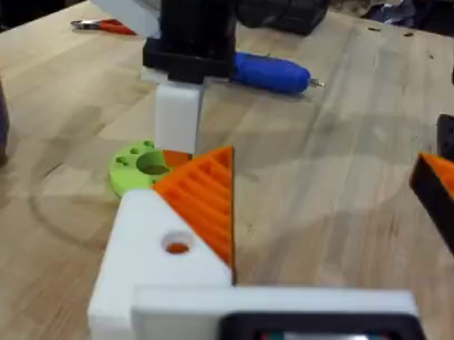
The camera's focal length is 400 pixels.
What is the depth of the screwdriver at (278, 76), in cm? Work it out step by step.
Physical size ≈ 4.4 cm
Endpoints: (275, 91), (282, 60)
Apparent size = √((282 - 275)² + (91 - 60)²) = 32 px
Distance from the camera = focal length × physical size / apparent size = 400 × 4.4 / 32 = 55.0 cm
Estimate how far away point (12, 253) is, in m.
0.332
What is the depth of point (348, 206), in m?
0.413
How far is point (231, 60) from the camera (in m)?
0.293
